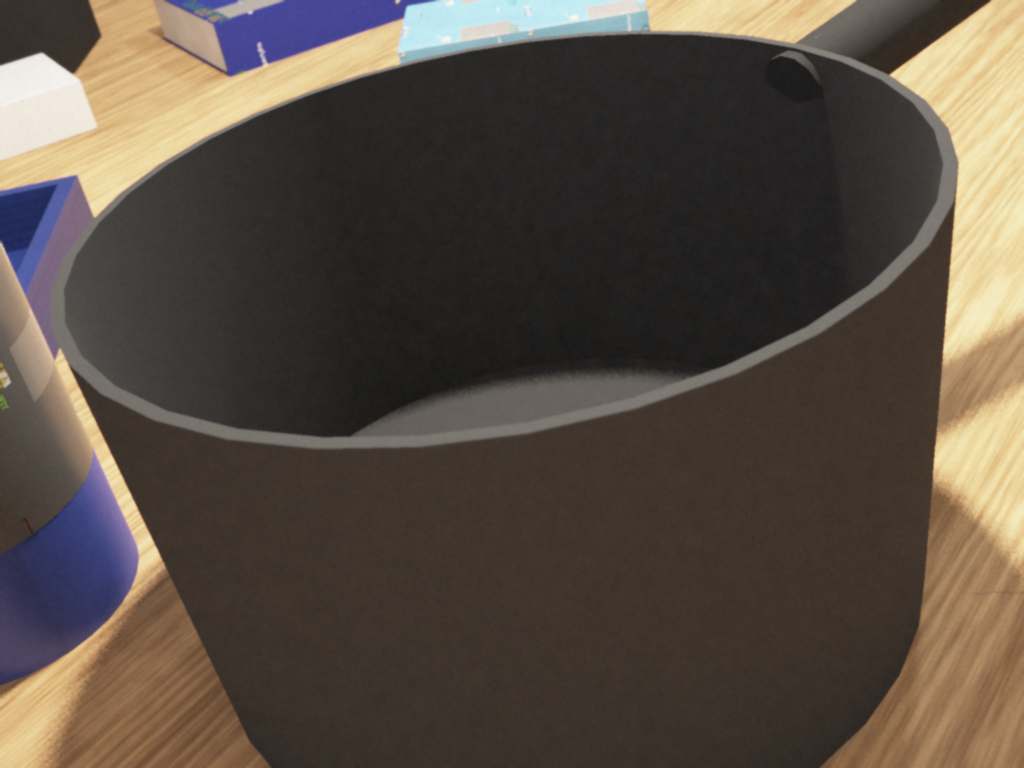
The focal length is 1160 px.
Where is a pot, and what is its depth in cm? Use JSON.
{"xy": [523, 301], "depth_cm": 39.1}
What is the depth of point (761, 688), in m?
0.23
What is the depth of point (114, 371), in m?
0.28
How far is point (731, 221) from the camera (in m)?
0.35
